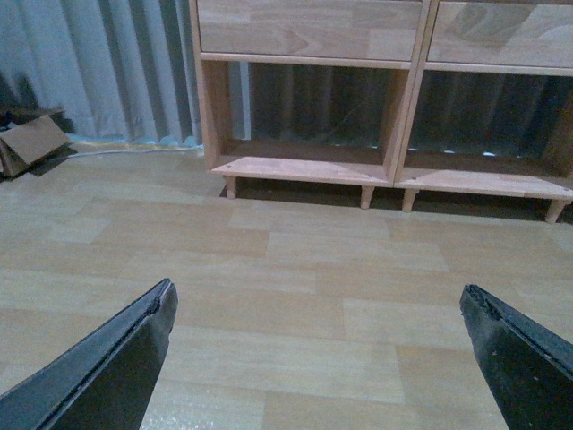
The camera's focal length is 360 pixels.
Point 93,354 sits 7.0 centimeters from the camera.
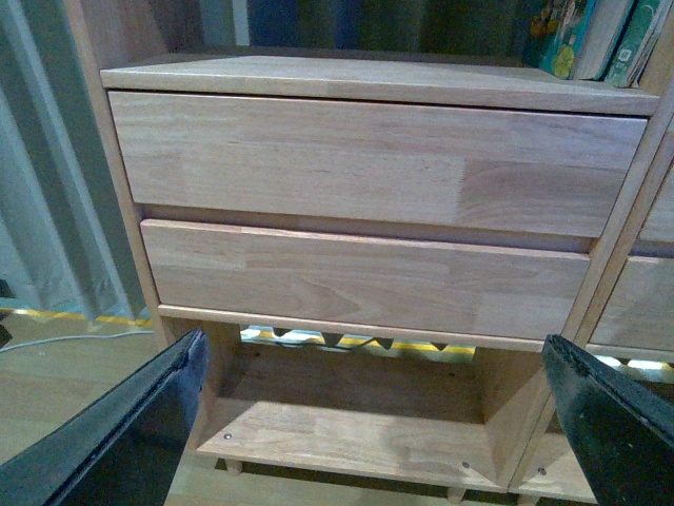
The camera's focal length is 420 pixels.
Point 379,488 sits 82.5 centimeters from the camera.
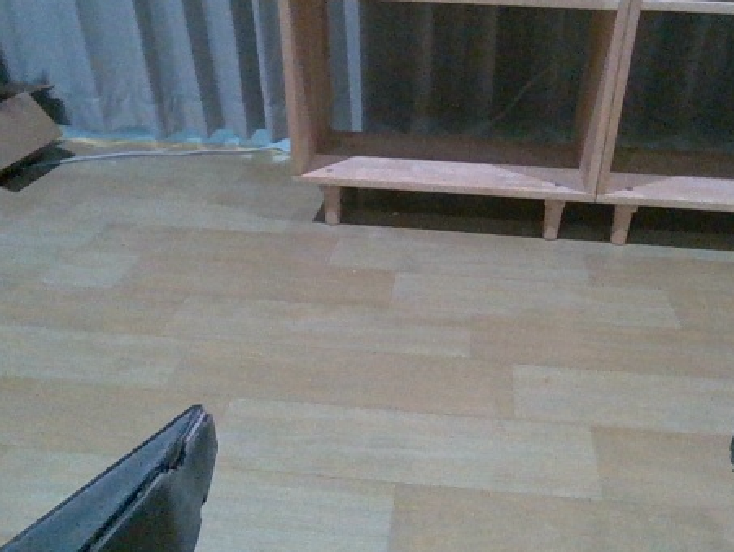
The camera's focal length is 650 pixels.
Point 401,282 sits 115.7 centimeters from the camera.
